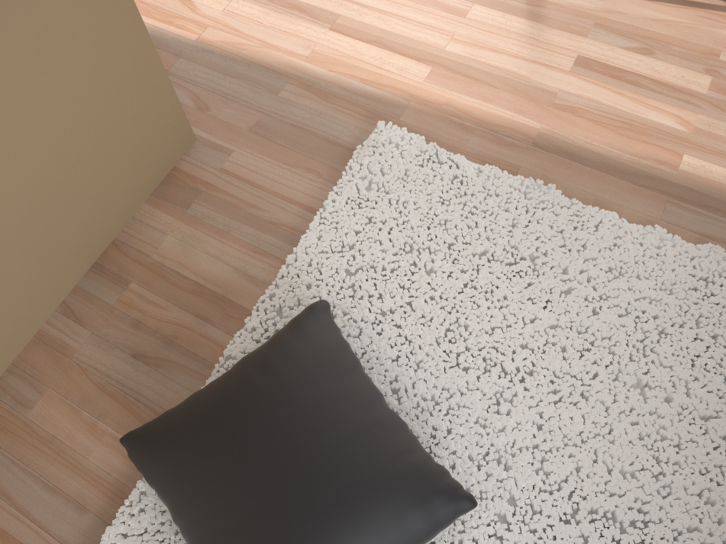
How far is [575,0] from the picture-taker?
7.57 ft

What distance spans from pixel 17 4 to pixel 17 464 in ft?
3.63

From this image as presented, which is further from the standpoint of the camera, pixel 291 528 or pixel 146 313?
pixel 146 313

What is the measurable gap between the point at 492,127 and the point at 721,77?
0.77m

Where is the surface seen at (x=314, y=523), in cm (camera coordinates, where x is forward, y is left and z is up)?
(143, 10, -50)

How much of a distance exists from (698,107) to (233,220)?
4.87 feet

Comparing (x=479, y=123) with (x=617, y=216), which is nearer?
(x=617, y=216)

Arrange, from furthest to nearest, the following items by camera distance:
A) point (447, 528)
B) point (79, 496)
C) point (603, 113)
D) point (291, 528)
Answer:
point (603, 113) > point (79, 496) > point (447, 528) > point (291, 528)

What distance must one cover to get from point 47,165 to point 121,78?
0.29 meters

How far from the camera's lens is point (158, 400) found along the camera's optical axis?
5.83ft

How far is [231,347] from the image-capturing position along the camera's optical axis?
1785 millimetres

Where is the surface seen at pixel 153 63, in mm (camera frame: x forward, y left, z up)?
(1792, 580, 572)

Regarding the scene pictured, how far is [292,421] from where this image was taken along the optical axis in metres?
1.51

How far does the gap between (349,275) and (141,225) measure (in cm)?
66

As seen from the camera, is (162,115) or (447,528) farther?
(162,115)

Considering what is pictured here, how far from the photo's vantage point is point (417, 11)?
2.33m

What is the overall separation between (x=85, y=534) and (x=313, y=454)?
24.1 inches

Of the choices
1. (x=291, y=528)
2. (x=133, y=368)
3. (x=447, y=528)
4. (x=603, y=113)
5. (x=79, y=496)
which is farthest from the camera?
(x=603, y=113)

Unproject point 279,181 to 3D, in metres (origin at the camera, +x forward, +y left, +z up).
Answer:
(2.05, 0.26, 0.28)

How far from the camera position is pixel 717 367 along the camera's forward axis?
169cm

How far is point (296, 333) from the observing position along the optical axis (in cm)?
164

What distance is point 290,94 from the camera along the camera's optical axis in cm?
220

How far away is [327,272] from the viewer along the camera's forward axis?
186cm
